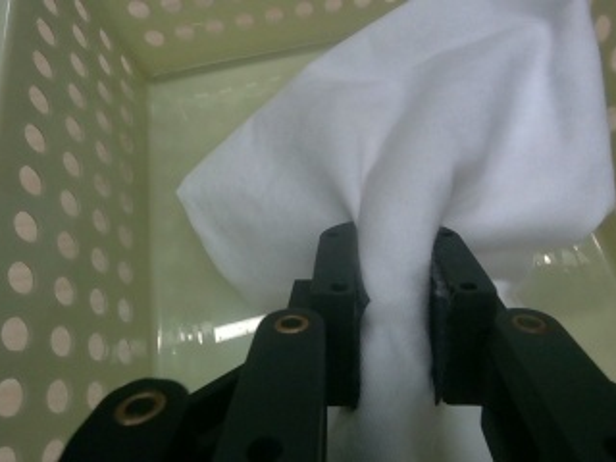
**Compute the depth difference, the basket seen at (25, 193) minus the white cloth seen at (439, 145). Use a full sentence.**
Compared with the white cloth seen at (439, 145), the basket seen at (25, 193) is farther from the lens by 2.8 cm.

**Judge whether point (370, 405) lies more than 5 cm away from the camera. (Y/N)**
Y.

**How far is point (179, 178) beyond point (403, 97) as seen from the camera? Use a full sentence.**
In this image, point (179, 178) is behind point (403, 97) by roughly 8.4 cm.

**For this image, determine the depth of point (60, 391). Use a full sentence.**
The camera sees point (60, 391) at a depth of 12.2 cm.

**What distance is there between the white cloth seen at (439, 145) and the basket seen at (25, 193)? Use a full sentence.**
A string stretched from the white cloth seen at (439, 145) to the basket seen at (25, 193) would measure 11.6 cm.

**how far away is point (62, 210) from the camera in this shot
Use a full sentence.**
The picture puts point (62, 210) at a depth of 14.1 cm.

